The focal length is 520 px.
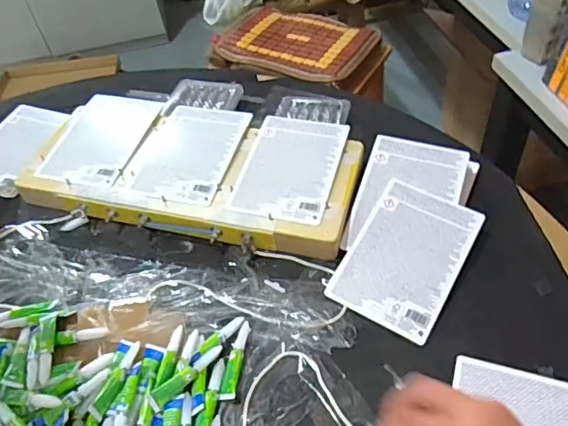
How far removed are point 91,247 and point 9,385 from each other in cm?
18.8

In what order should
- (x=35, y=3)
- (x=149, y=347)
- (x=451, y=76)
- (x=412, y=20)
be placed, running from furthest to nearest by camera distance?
1. (x=412, y=20)
2. (x=35, y=3)
3. (x=451, y=76)
4. (x=149, y=347)

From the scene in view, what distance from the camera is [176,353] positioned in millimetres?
529

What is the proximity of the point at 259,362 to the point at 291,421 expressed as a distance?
0.066m

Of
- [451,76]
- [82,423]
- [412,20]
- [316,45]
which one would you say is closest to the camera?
[82,423]

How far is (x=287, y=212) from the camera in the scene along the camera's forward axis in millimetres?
604

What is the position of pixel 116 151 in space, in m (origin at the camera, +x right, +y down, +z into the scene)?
(-0.221, -0.081, 0.691)

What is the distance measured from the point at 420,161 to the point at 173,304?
0.337m

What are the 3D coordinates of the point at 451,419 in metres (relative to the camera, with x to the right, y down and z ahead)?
(0.105, 0.129, 0.328)

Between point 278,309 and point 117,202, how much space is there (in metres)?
0.244

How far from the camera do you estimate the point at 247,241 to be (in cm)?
60.2

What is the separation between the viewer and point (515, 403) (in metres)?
0.477

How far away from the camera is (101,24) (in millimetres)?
2238

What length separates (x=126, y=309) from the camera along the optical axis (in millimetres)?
574

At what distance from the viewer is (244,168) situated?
651 mm

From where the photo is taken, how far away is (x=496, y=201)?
0.629 metres

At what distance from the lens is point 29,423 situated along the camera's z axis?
1.561 feet

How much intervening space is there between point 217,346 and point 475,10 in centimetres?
79.5

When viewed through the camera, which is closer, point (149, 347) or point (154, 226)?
point (149, 347)

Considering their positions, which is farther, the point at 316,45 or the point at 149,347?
the point at 316,45

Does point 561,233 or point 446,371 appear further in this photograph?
point 561,233

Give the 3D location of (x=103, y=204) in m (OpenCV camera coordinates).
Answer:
(-0.222, -0.011, 0.646)

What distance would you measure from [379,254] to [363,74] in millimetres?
690
